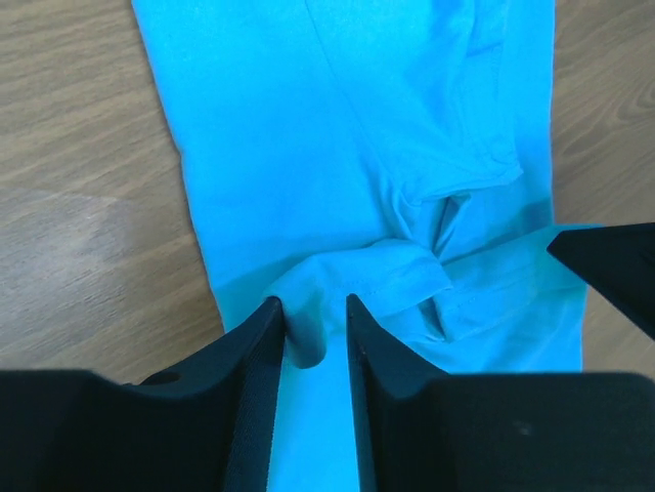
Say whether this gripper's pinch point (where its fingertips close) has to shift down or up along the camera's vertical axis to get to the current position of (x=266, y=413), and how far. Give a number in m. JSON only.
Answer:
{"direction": "down", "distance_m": 0.023}

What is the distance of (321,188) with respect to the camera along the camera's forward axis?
0.608 feet

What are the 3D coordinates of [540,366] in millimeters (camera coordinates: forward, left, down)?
(252, -134, 73)

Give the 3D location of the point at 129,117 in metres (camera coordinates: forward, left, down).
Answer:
(0.158, 0.080, -0.053)

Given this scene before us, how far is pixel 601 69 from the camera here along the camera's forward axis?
26.1cm

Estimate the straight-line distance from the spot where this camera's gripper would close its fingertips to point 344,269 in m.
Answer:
0.032

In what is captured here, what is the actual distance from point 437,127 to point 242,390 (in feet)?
0.549

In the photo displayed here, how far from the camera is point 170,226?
16.9 centimetres

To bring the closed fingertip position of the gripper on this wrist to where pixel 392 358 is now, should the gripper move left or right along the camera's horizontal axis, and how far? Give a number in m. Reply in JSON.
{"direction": "right", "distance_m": 0.020}

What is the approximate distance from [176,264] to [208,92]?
2.88 inches

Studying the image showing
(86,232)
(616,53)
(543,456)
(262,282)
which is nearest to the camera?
(543,456)

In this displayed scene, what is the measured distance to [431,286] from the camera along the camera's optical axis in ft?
0.628

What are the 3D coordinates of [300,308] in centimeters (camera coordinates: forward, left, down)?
(16.1, 1.2, 2.3)

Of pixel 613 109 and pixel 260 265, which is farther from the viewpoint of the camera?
pixel 613 109

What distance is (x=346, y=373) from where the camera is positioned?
0.201m

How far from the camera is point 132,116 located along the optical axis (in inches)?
6.24

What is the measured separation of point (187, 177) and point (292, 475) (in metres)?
0.150

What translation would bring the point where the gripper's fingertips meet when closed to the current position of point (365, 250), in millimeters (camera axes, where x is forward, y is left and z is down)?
(36, -23, -19)

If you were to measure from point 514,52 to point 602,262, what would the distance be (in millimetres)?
122

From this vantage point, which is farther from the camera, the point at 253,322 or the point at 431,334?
the point at 431,334

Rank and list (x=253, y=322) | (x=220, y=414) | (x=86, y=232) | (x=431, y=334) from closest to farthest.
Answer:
(x=220, y=414), (x=253, y=322), (x=86, y=232), (x=431, y=334)

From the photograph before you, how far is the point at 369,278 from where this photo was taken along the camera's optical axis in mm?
181

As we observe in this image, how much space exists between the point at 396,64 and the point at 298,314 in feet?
0.419

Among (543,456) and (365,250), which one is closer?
(543,456)

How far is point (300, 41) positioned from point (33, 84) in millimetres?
105

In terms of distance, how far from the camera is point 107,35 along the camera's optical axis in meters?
0.152

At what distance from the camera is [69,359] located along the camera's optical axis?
15.9cm
